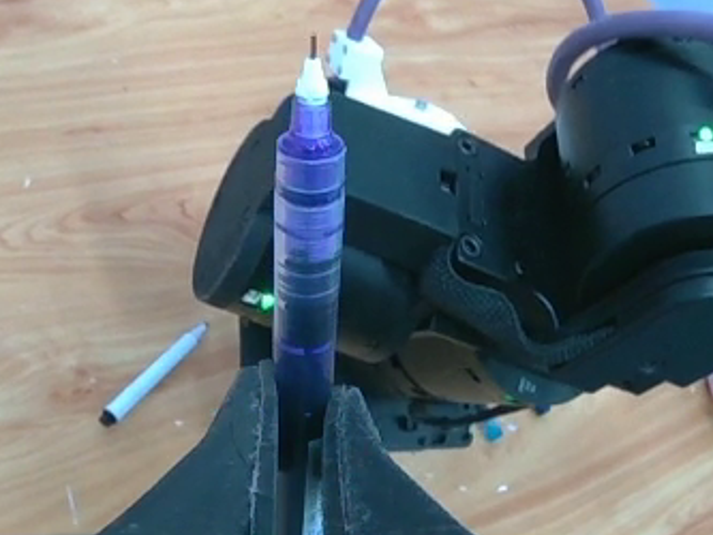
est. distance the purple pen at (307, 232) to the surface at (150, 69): 50.2 centimeters
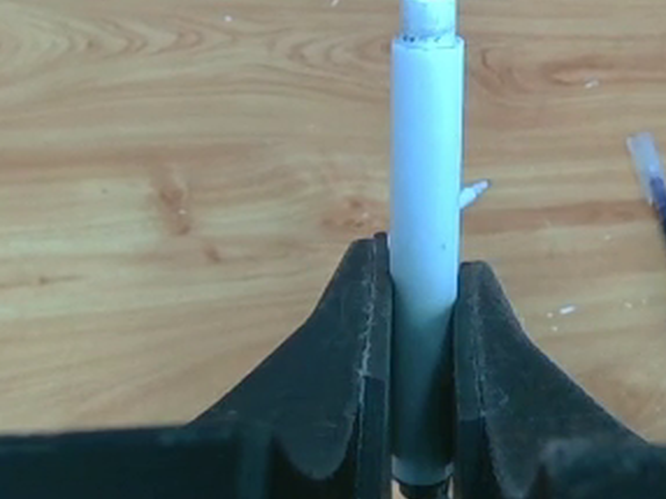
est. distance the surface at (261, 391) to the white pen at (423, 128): 3.9 centimeters
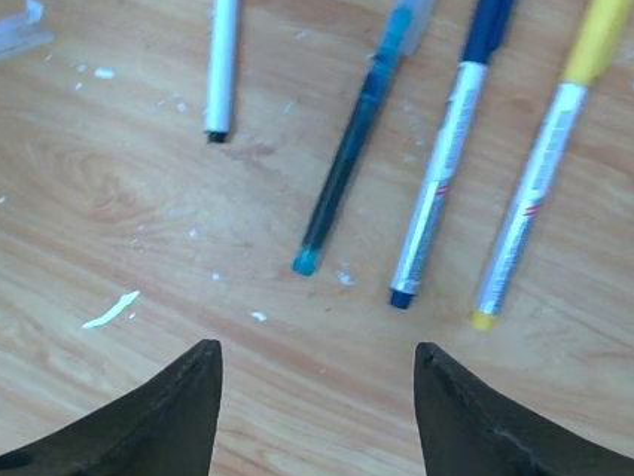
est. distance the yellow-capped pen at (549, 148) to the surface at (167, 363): 19.0 centimeters
